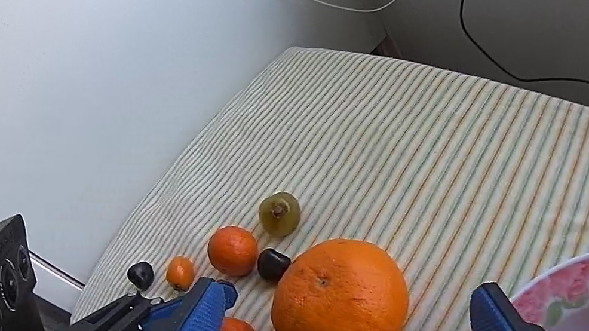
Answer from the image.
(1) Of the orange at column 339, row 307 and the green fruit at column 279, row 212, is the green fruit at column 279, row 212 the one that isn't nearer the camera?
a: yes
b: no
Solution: a: yes
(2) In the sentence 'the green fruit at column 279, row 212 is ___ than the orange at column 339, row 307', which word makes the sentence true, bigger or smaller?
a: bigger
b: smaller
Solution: b: smaller
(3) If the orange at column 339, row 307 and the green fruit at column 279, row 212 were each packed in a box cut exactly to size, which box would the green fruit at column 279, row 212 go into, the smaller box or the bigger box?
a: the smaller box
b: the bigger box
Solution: a: the smaller box
